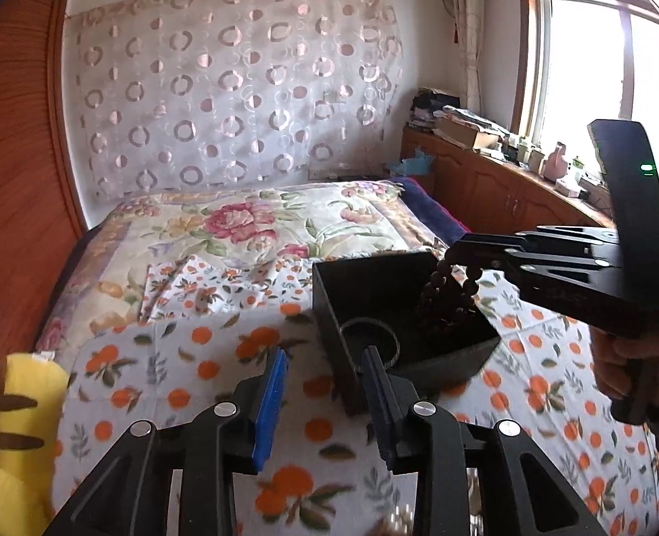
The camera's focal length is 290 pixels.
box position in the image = (x=438, y=302)
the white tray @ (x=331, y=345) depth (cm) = no white tray in this image
